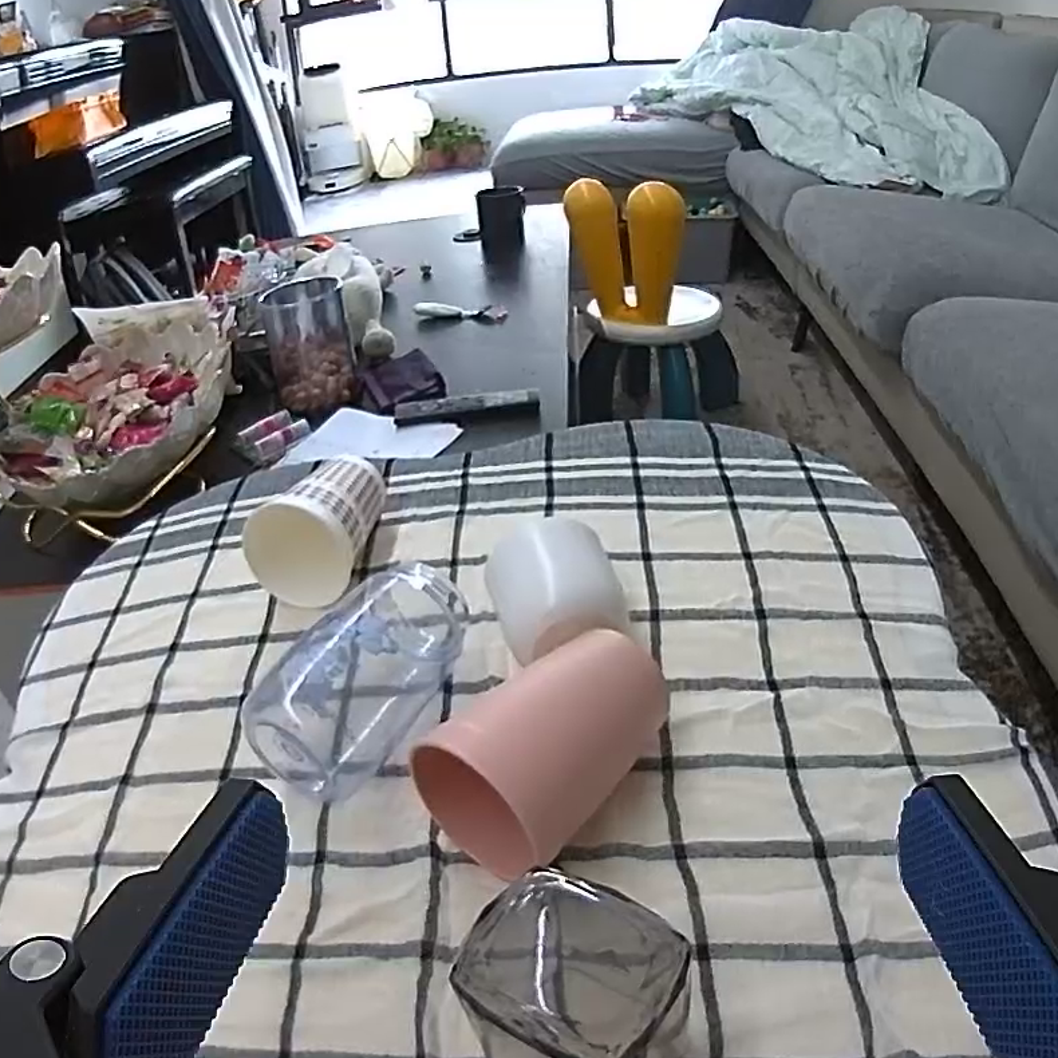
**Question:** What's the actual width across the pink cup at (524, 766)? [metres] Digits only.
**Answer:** 0.06

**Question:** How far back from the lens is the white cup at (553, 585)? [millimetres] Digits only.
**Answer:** 408

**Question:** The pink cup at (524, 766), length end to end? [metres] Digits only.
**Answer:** 0.12

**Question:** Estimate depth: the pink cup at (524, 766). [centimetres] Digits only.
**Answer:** 31

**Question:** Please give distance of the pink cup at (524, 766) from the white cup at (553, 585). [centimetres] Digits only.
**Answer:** 12

